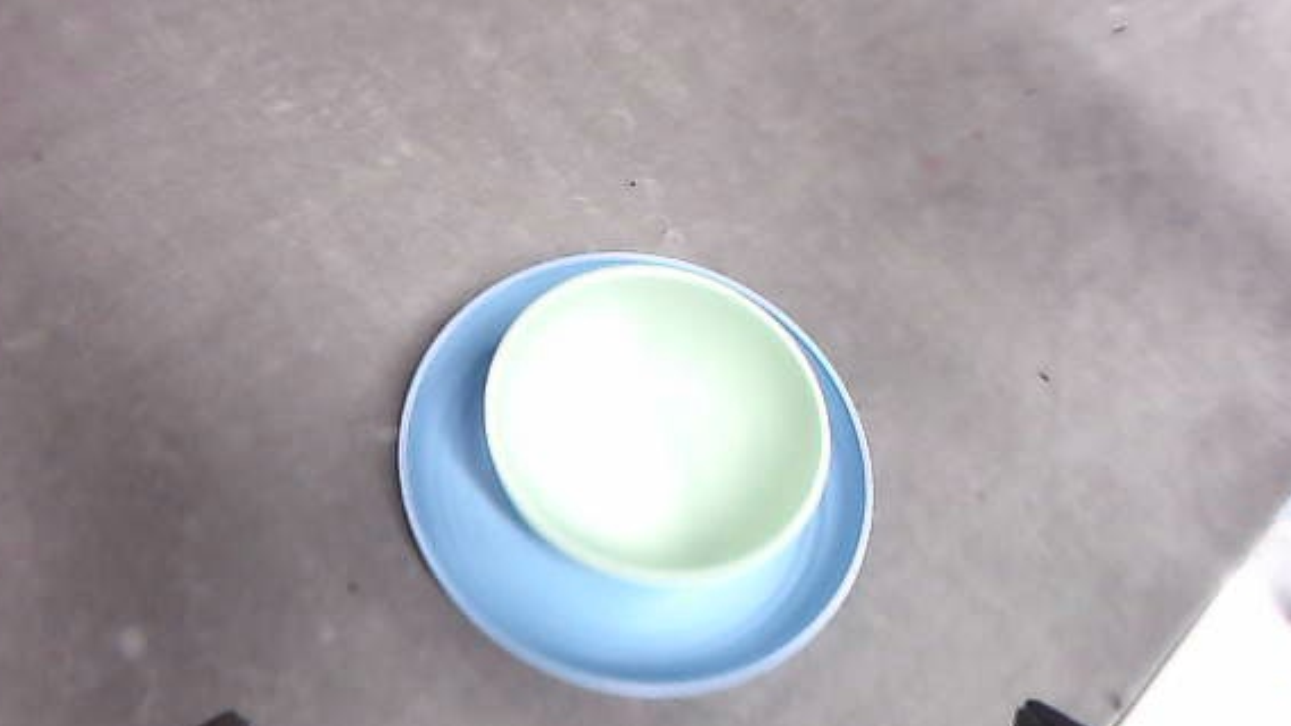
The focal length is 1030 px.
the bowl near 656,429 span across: 14 centimeters
